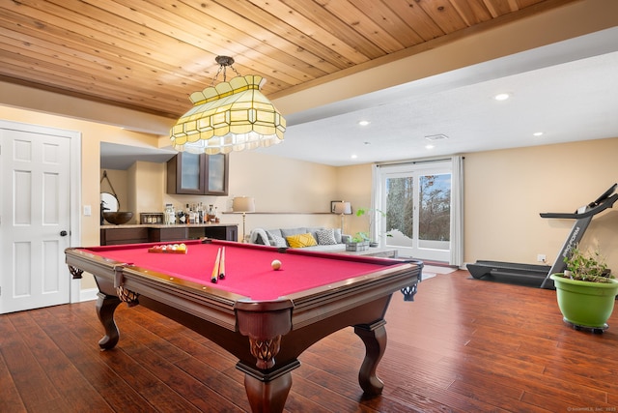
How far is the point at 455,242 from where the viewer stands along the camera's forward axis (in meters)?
6.74

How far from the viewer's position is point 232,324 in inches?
48.1

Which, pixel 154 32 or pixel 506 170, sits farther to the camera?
pixel 506 170

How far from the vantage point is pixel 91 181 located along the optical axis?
13.7ft

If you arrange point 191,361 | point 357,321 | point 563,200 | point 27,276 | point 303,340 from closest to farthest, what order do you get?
point 303,340 → point 357,321 → point 191,361 → point 27,276 → point 563,200

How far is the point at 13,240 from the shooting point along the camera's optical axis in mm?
3660

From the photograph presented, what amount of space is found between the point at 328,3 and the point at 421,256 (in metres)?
6.65

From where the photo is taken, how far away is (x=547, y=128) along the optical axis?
4746 millimetres

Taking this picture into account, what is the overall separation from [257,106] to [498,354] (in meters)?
2.69

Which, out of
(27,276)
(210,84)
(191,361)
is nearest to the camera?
(191,361)

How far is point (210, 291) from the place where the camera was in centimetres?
134

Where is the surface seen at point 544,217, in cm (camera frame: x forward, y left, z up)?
(545, -391, -18)

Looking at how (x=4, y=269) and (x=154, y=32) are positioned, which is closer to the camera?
(x=154, y=32)

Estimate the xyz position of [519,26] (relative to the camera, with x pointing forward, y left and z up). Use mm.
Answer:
(1895, -1220, 1038)

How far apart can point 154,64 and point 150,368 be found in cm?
234

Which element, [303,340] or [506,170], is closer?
[303,340]

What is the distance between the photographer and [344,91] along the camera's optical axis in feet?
8.95

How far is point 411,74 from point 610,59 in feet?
5.72

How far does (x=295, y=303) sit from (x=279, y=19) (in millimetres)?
1701

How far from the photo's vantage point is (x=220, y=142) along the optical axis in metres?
2.84

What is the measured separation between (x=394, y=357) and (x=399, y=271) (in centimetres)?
113

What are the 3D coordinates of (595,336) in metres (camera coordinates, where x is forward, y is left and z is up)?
(3.07, -2.68, -1.21)

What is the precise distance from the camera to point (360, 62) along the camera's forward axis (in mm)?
2594
